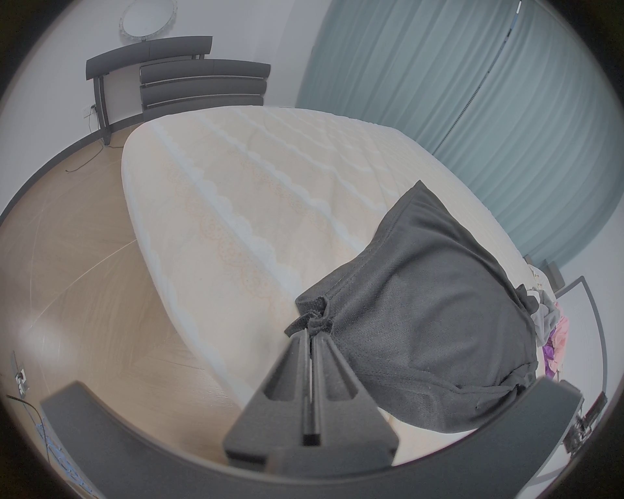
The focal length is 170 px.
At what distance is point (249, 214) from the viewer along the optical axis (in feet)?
0.458

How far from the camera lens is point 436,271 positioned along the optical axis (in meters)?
0.169

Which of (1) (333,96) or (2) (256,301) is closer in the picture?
(2) (256,301)

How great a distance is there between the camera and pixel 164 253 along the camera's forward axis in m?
0.106

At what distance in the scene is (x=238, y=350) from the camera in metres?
0.090

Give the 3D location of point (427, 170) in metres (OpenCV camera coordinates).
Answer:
(0.419, -0.285, 0.502)

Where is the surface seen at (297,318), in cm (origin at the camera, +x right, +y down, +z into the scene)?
(-0.9, 4.6, 10.8)

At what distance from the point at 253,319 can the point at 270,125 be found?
33.4 centimetres

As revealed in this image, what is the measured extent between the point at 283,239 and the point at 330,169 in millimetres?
154

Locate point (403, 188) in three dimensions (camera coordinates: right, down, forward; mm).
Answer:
(178, -118, 290)

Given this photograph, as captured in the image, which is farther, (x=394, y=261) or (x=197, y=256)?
(x=394, y=261)

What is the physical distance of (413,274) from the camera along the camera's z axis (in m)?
0.155

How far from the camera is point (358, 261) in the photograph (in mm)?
149

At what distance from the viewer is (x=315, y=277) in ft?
0.420

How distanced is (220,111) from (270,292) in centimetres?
37.0

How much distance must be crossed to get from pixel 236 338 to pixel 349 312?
0.250 ft

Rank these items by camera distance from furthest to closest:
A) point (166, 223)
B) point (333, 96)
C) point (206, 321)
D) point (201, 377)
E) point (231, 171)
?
point (333, 96)
point (201, 377)
point (231, 171)
point (166, 223)
point (206, 321)

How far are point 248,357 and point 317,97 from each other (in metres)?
2.366

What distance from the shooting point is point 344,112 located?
58.23 inches

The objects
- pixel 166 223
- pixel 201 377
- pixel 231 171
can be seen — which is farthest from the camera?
pixel 201 377

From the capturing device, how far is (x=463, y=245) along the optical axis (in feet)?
0.782

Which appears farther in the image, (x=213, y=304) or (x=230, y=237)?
(x=230, y=237)

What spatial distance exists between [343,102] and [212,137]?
6.308 feet
